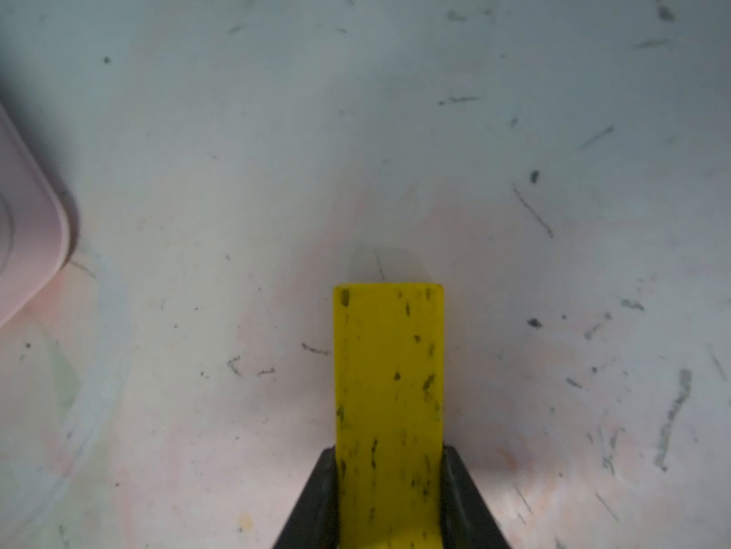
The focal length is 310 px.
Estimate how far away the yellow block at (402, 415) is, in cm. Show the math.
Real size ≈ 2.7 cm
Edge pixels: (336, 416), (442, 415)
Size in pixels = √((442 - 336)² + (416 - 415)²) = 106 px
Distance from the camera = focal length × real size / size in pixels = 310 × 2.7 / 106 = 7.9 cm
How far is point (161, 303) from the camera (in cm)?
11.2
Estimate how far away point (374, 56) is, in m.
0.094
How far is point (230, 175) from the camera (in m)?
0.104
